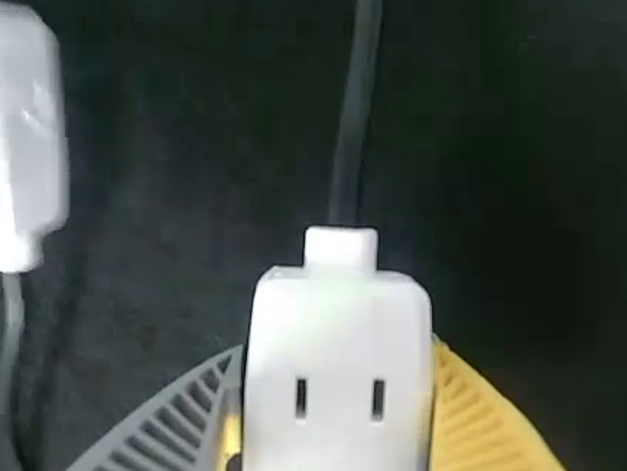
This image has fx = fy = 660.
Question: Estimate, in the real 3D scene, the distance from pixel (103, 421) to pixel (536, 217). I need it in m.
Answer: around 0.121 metres

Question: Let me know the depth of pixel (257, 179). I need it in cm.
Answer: around 15.6 centimetres

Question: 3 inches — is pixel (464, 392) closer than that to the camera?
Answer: no

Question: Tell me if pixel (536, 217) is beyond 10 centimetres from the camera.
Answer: yes

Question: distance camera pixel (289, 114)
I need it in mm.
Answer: around 152 millimetres

